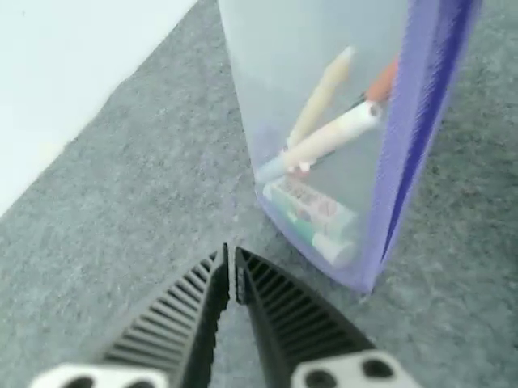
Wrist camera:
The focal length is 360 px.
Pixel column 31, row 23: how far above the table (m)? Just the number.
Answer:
0.115
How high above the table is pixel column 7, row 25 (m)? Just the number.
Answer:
0.128
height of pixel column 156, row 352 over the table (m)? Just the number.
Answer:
0.160
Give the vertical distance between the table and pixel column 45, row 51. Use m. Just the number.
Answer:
0.086
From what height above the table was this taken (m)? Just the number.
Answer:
0.233
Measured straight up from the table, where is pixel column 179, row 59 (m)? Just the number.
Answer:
0.000
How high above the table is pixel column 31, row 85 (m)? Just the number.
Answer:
0.072
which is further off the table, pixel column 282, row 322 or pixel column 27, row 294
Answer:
pixel column 282, row 322
